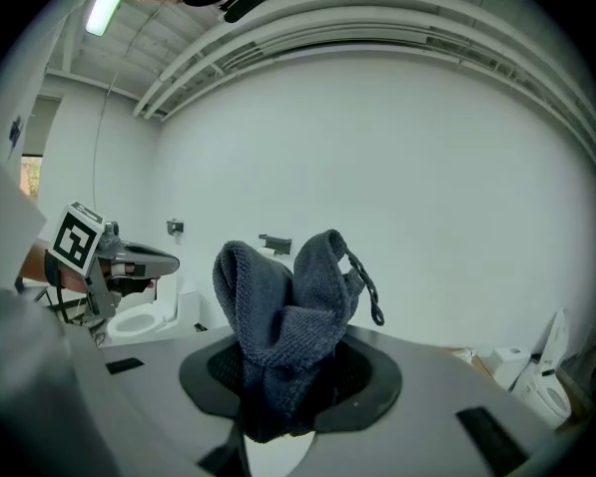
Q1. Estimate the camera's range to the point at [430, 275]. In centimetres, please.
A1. approx. 58.8 centimetres

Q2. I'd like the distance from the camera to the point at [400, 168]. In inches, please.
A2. approx. 24.5 inches

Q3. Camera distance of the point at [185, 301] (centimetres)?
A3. approx. 89.1 centimetres

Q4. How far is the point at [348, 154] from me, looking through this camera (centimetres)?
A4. approx. 70.6 centimetres

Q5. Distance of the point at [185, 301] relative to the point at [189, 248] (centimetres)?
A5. approx. 50.4 centimetres

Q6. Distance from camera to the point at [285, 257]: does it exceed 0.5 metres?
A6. yep

